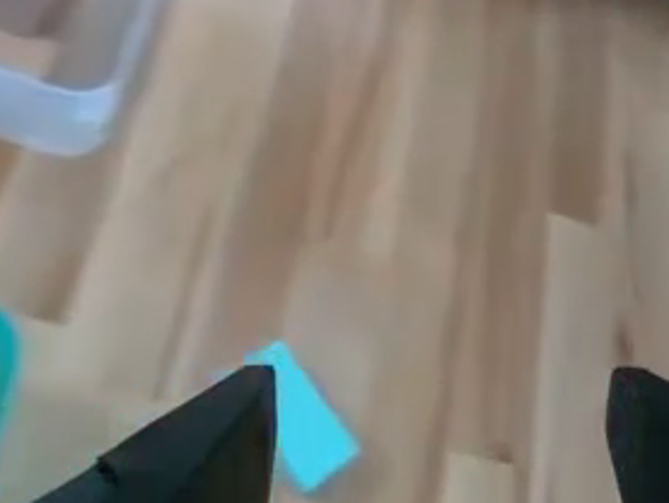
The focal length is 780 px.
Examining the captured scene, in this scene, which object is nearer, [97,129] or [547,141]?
[97,129]

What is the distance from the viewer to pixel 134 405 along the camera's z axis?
33.2 centimetres

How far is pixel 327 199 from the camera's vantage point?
395mm

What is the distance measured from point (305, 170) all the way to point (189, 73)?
0.076 meters

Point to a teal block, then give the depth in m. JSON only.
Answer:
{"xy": [303, 421], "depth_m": 0.333}

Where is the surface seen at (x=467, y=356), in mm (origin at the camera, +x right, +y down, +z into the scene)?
(66, 52, 382)

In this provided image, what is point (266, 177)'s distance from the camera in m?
0.390

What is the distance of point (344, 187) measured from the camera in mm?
400

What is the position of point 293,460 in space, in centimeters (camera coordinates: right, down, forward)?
(-1.7, 8.7, 32.7)

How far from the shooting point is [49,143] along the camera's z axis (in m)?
0.355

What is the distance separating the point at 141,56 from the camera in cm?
39.7

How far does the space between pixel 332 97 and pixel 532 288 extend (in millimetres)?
147

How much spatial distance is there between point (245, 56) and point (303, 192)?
8.2 cm

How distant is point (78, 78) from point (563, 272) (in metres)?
0.265

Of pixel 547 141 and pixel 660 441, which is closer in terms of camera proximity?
pixel 660 441

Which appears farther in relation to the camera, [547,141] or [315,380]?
[547,141]

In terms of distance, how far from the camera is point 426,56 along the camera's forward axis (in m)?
0.449

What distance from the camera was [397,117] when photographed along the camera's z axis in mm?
426
